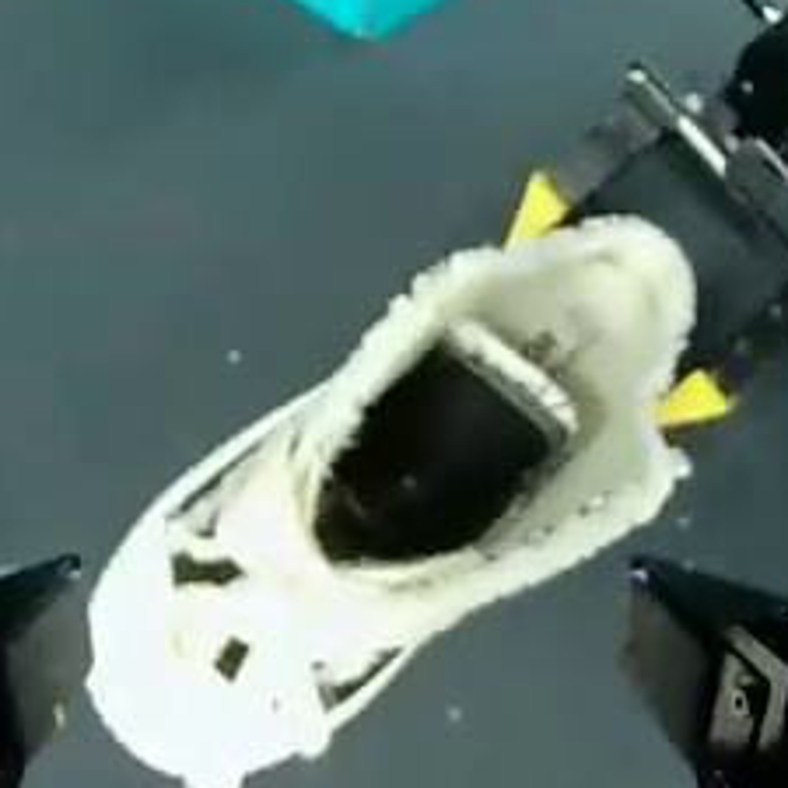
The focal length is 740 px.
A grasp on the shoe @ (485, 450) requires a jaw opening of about 2.8 in.
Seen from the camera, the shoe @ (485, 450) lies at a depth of 8.3 in.
